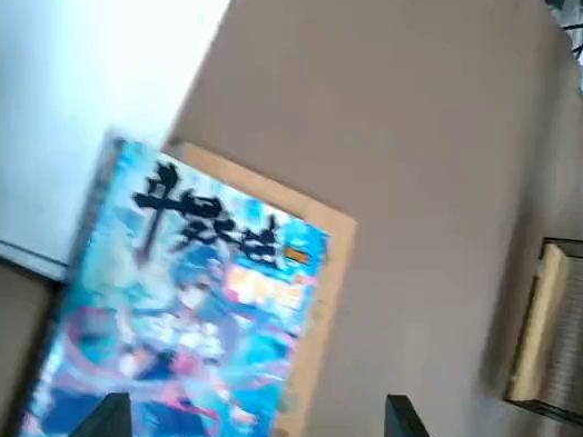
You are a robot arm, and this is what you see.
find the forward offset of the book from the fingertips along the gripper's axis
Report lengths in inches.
3.1 in
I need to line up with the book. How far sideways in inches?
left: 2.0 in
